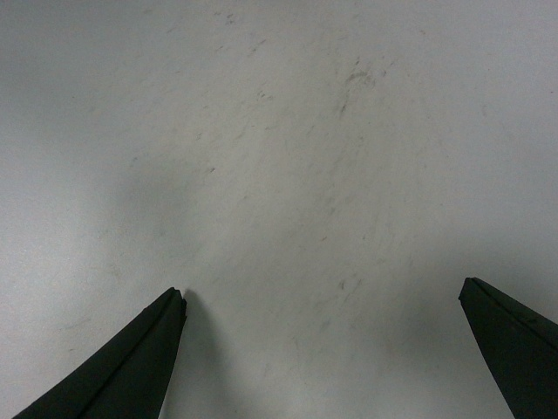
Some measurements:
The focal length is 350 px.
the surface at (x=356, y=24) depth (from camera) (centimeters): 13.7
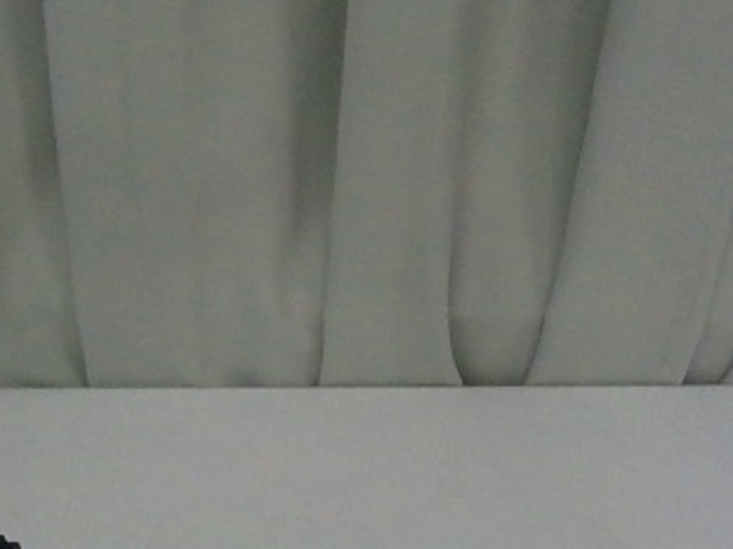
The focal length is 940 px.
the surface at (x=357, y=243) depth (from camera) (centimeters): 51.3
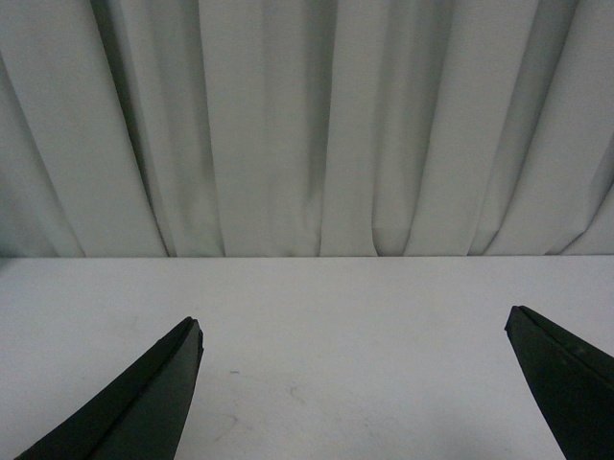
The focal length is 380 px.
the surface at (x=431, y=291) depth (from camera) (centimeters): 51.9
